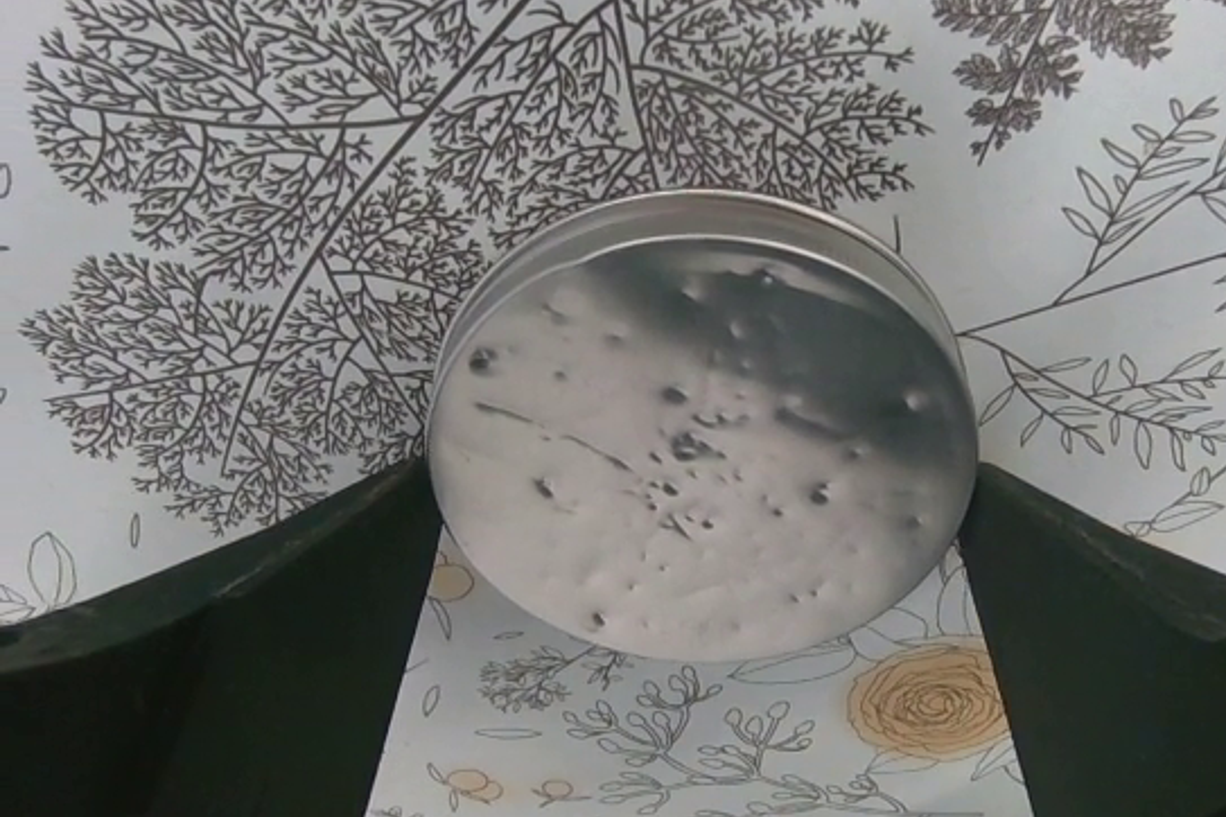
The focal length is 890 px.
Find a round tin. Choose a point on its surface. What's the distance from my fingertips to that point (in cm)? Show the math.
Where the fingertips would meet: at (696, 481), depth ≈ 14.9 cm
Round tin: at (705, 434), depth ≈ 12.8 cm
Forward = object depth - fingertip depth = 12.8 - 14.9 = -2.1 cm
Right of the fingertips ≈ 0.1 cm
Down from the fingertips ≈ -0.9 cm
Distance = sqrt(forward^2 + right^2 + down^2) = sqrt((-2.1)^2 + 0.1^2 + (-0.9)^2) = 2.3 cm
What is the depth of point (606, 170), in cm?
12.0
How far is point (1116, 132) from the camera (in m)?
0.117
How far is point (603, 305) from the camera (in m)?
0.118
